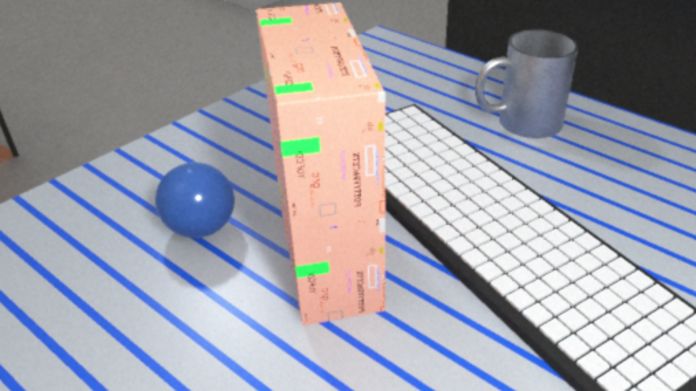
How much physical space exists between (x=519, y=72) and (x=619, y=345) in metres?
0.324

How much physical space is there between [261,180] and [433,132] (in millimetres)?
188

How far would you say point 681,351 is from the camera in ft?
1.502

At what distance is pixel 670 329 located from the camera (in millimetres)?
474

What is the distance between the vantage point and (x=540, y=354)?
0.474 meters

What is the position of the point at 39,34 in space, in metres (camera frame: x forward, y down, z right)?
(2.674, -0.622, -1.188)

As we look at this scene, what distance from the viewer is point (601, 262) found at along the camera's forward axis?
1.753ft

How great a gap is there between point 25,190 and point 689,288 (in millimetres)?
1758

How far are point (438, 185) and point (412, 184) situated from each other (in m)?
0.025

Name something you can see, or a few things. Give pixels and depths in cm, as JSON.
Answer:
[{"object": "mug", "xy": [533, 83], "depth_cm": 67.8}, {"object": "ball", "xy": [194, 199], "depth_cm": 56.0}, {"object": "keyboard", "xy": [555, 280], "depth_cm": 51.7}, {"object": "box", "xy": [327, 158], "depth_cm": 42.5}]

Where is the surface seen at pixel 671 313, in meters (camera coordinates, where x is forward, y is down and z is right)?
(0.484, 0.091, 0.249)

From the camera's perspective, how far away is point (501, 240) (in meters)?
0.558

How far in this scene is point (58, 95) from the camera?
7.472 ft

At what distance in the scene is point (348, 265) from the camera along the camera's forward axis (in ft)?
1.589

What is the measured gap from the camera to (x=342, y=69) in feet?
1.409
